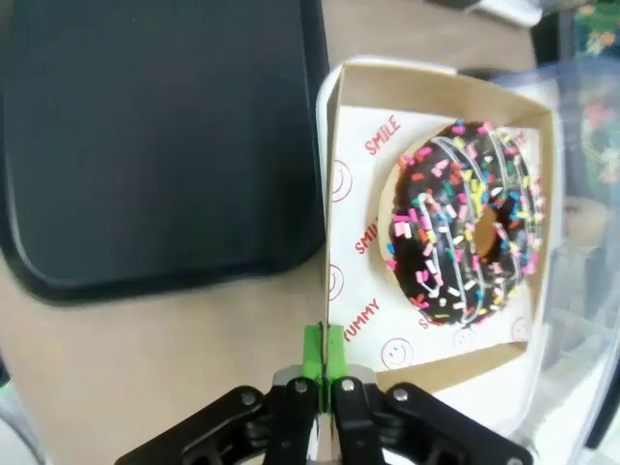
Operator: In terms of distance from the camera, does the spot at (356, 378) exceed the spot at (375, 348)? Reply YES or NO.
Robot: NO
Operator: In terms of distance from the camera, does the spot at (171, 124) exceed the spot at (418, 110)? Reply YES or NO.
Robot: YES
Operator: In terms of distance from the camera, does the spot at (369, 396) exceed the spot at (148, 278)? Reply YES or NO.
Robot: NO
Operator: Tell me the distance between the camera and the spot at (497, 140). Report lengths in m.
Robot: The depth is 0.127 metres.
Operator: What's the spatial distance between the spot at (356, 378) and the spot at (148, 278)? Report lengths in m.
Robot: Straight line: 0.183 metres.
